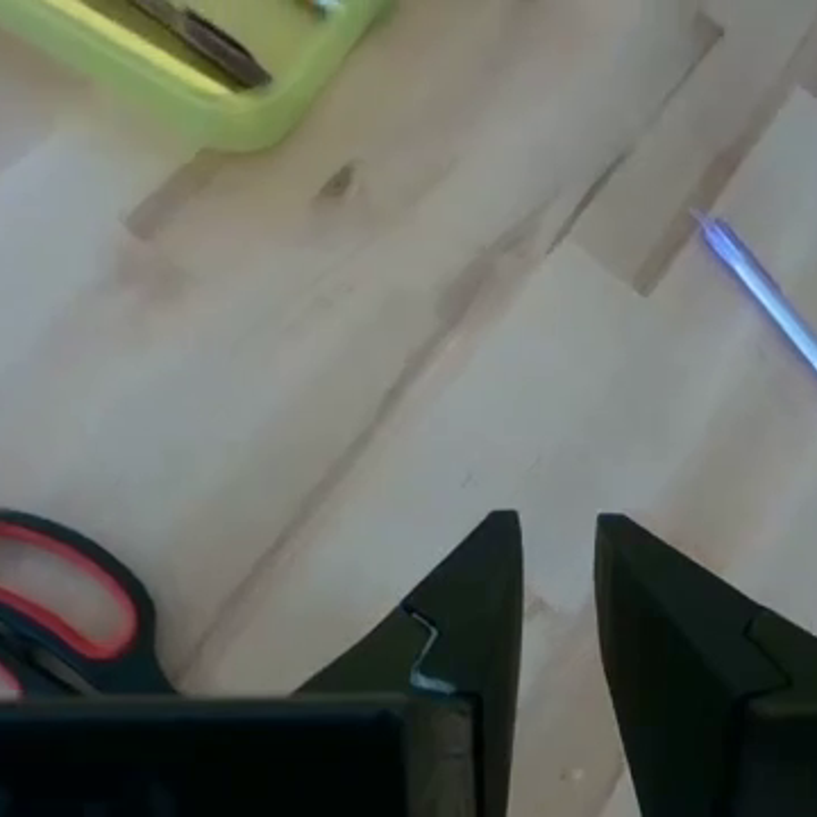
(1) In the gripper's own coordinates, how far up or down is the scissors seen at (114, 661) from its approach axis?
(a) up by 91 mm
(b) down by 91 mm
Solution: b
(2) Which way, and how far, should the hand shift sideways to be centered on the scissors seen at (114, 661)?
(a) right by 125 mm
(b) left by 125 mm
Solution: b
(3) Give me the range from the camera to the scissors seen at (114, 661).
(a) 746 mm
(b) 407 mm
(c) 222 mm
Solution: c
